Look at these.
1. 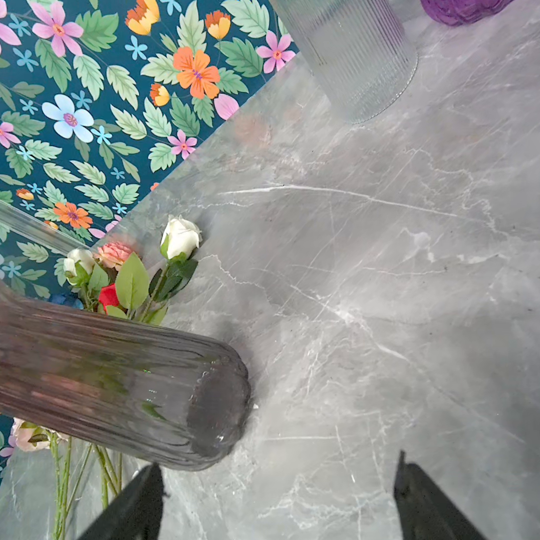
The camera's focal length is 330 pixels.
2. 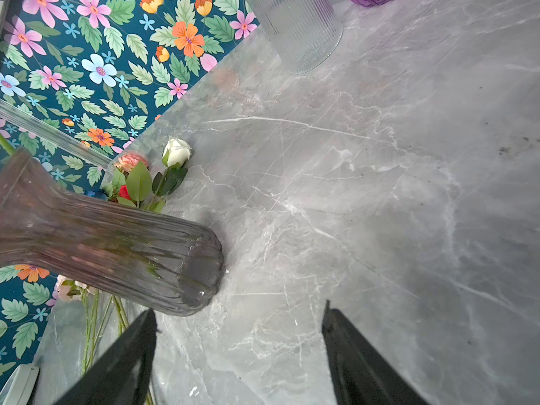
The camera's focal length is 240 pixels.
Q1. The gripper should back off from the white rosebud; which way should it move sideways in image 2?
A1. right

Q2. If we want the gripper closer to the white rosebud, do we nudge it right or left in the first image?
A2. left

